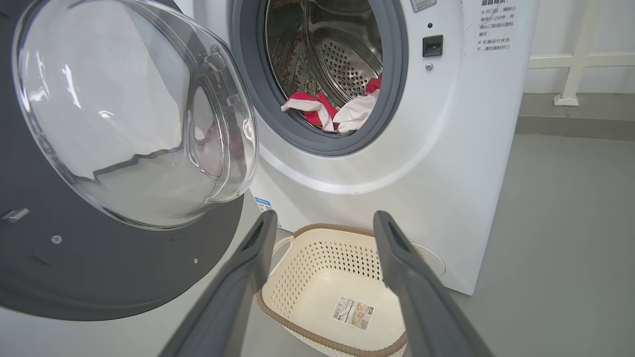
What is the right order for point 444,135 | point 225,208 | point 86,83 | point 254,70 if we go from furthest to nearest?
point 254,70 → point 225,208 → point 444,135 → point 86,83

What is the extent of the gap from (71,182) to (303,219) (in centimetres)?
49.0

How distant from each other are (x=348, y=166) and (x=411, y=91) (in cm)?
18.4

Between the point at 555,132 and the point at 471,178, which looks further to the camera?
the point at 555,132

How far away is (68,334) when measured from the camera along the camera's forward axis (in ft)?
1.960

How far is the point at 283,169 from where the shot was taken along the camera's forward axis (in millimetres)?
563

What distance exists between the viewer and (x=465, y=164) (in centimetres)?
31.9

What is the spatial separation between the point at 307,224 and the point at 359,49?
490mm

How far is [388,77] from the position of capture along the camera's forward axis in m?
0.324

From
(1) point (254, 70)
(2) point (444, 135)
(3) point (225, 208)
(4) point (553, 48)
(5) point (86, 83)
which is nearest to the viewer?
(5) point (86, 83)

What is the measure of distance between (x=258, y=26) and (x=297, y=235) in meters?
0.432

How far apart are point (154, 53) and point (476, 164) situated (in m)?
0.393

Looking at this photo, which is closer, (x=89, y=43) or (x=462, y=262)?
(x=89, y=43)

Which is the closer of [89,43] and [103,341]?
[89,43]

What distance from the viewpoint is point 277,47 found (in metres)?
0.528

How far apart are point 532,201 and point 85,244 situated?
2.852 feet

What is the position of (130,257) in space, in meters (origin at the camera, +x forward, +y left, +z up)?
(0.248, 0.193, -0.084)

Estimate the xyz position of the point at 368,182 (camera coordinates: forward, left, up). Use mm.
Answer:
(451, -96, -11)

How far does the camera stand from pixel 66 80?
0.189 metres

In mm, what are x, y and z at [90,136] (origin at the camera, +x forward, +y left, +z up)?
(204, 195, 35)

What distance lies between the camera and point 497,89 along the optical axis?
0.830 ft

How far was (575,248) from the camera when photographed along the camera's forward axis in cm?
49.1

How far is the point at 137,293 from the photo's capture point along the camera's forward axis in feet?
0.816
